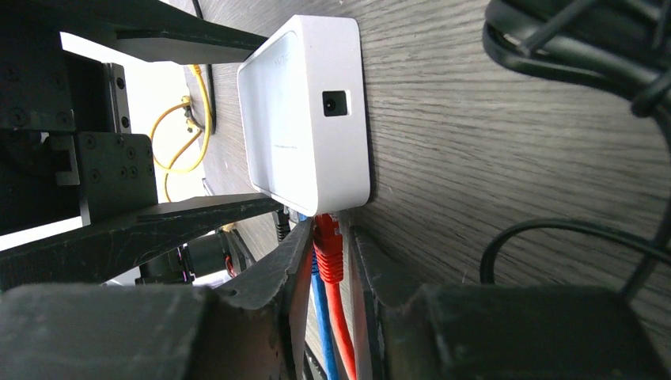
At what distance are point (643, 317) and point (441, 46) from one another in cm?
7.1

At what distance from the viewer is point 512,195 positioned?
0.259 feet

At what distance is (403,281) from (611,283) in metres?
0.041

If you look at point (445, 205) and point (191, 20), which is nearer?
point (445, 205)

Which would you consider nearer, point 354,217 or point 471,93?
point 471,93

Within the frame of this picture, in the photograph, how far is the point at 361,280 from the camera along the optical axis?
84mm

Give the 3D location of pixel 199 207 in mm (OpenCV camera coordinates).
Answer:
(-63, 7, 157)

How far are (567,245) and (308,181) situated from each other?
0.081 m

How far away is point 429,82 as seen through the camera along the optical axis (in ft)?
0.310

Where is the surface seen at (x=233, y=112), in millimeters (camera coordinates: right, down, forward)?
(-101, -77, 333)

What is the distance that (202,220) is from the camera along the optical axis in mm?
152

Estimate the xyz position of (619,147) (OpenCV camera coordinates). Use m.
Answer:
(0.048, -0.008, 0.058)

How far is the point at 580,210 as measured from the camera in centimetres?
6.6

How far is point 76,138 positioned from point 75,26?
4.4cm

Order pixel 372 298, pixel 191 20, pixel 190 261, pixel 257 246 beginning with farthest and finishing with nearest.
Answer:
pixel 190 261, pixel 257 246, pixel 191 20, pixel 372 298

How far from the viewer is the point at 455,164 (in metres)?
0.092

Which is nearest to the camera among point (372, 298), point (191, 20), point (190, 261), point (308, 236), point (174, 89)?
point (372, 298)

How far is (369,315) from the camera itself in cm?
5.8

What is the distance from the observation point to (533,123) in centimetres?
7.1

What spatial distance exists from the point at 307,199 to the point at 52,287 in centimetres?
9.5

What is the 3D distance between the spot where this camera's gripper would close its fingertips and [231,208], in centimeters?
4.9

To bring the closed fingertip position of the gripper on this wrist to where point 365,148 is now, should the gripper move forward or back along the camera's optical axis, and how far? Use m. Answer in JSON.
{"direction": "back", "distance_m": 0.026}

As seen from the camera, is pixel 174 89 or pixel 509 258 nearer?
pixel 509 258

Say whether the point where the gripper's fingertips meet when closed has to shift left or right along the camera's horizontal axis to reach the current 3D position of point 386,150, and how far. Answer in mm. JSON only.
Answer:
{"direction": "right", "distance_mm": 20}

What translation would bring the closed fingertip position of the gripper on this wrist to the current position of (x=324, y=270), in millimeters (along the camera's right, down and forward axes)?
(-3, 19, 6)

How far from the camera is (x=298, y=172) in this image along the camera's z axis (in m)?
0.130

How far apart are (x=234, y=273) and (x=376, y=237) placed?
44.5 centimetres
